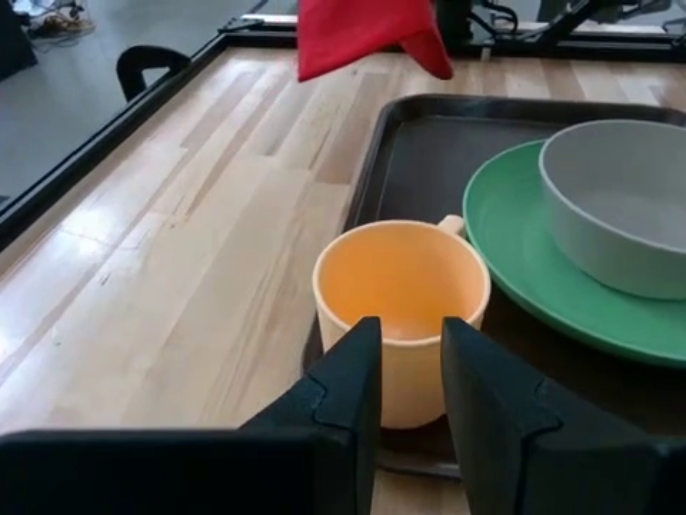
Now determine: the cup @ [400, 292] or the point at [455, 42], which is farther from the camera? Looks like the point at [455, 42].
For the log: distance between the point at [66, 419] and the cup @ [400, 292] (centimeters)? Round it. They're about 21 centimeters apart.
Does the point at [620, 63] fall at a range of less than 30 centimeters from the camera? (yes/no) no
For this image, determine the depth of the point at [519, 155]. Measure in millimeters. 405 millimeters from the camera.
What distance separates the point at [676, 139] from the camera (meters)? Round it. It's 0.35 meters away.
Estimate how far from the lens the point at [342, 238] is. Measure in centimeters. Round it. I'd say 25 centimeters.
